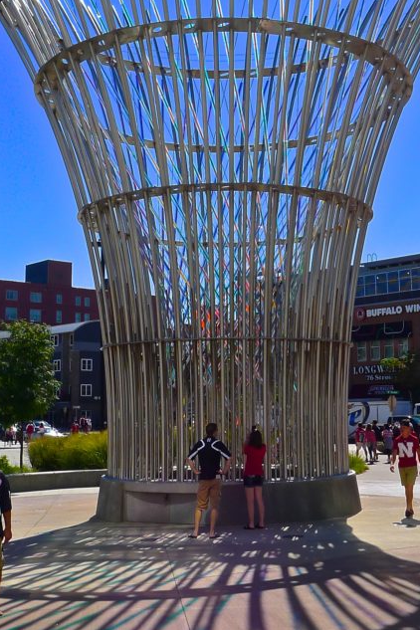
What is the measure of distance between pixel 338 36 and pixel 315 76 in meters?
0.62

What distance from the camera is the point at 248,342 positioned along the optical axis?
1336 cm

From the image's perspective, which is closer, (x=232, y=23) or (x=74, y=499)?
(x=232, y=23)

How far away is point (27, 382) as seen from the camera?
34.4m

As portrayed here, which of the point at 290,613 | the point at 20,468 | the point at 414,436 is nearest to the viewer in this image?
the point at 290,613

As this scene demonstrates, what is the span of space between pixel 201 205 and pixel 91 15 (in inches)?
121

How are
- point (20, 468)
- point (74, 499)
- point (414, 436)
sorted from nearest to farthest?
point (414, 436) < point (74, 499) < point (20, 468)

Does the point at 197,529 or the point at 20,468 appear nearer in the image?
the point at 197,529

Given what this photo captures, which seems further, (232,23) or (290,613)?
(232,23)

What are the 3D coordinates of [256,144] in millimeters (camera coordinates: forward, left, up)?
(12988, -646, 2375)

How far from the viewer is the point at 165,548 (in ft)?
37.9

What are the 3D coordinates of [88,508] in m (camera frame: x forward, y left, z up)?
(16.82, 2.13, -3.37)

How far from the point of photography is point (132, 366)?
13817 mm

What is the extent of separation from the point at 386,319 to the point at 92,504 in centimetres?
5244

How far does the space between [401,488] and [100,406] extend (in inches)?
2229

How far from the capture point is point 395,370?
6295 cm

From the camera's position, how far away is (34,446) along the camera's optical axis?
23519 millimetres

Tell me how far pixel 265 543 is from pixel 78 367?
65.0 metres

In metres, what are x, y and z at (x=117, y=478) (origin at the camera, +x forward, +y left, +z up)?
(14.26, 1.36, -2.42)

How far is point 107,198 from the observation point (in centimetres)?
1339

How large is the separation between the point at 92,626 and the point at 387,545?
4.85 m

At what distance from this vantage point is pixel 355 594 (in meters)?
8.54

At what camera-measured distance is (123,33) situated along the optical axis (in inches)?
498
